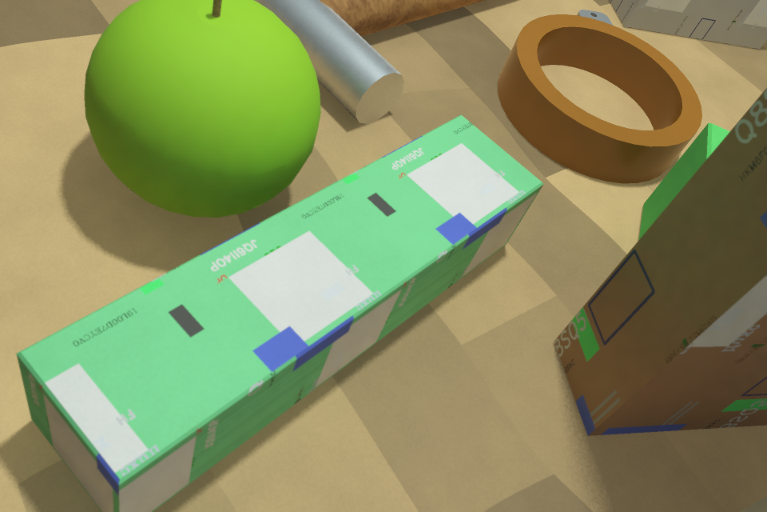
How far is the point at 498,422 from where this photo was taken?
0.242m

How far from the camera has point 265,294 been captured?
0.669ft

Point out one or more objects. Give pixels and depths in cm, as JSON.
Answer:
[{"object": "box", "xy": [266, 316], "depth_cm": 19.9}]

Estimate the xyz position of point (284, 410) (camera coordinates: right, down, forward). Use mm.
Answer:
(-30, 47, 222)

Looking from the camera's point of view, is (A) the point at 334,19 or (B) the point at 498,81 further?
(B) the point at 498,81

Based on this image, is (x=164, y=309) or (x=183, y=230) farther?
(x=183, y=230)

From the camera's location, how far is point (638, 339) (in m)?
0.223

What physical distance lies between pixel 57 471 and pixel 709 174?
0.635ft

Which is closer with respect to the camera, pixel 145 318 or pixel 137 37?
pixel 145 318

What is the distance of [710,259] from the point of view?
19.6 cm

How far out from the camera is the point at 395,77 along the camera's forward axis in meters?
0.306

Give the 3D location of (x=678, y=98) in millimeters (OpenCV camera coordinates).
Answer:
(145, -77, 358)

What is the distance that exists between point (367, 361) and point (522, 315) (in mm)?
67

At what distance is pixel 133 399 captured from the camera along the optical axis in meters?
0.175

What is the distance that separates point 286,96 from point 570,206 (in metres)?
0.151

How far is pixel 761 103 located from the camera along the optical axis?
0.181m

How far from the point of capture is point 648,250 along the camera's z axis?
0.220 m

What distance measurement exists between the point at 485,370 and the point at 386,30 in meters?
0.194
